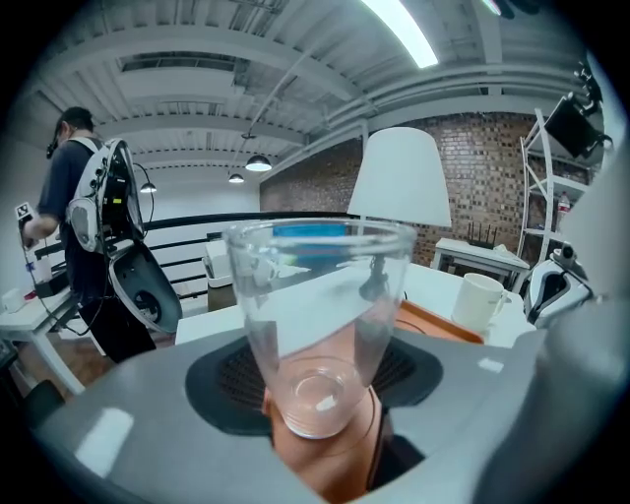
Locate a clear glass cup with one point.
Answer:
(320, 315)

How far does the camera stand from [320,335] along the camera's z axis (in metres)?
0.07

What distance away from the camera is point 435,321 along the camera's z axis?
0.486ft

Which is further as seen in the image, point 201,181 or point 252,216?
point 201,181

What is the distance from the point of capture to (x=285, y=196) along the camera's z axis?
4.47 m

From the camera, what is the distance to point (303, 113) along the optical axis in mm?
2241

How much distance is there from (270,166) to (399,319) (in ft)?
11.01

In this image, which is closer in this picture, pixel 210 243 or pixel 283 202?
pixel 210 243

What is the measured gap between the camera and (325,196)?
316.7cm

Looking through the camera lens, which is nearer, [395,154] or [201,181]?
[395,154]

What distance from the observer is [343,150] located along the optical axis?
261.0cm

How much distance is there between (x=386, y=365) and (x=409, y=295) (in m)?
0.34

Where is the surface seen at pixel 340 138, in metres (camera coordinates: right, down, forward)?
(0.506, -2.299, 2.594)

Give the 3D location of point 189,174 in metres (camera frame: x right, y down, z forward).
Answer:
(-4.209, -2.544, 3.766)

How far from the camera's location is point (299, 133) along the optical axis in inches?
125.83

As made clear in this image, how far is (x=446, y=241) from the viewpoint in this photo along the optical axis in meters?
1.25

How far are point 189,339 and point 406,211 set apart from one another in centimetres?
42.5

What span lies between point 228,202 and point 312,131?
379.2cm
